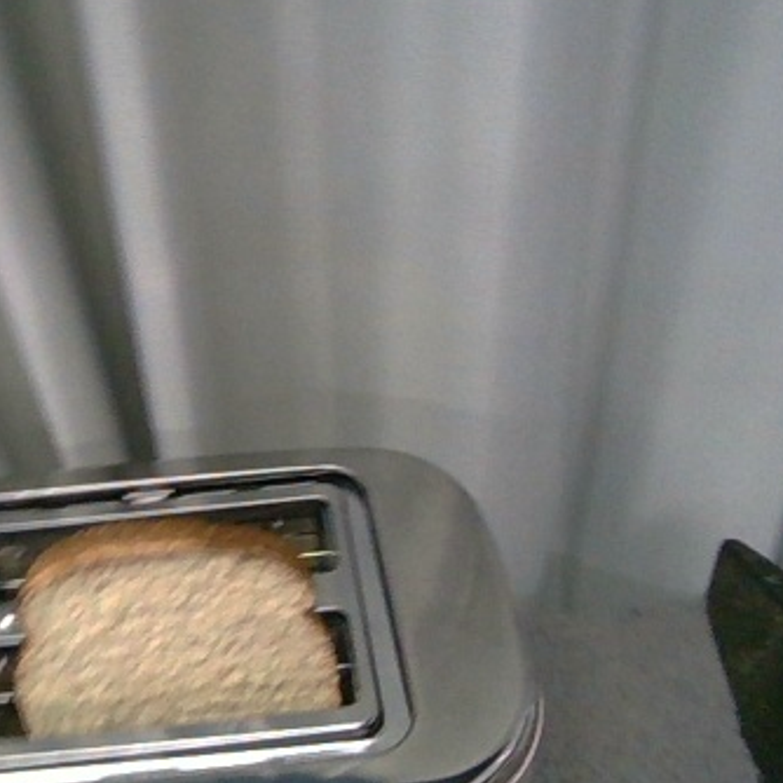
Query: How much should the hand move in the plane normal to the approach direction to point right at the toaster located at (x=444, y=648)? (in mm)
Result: Right 54 mm; down 166 mm.
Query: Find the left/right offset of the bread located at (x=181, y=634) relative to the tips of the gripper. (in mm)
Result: Left 33 mm.
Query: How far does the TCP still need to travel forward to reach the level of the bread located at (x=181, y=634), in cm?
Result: 14.8 cm.
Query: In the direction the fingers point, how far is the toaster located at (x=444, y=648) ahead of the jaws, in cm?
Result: 14.1 cm.
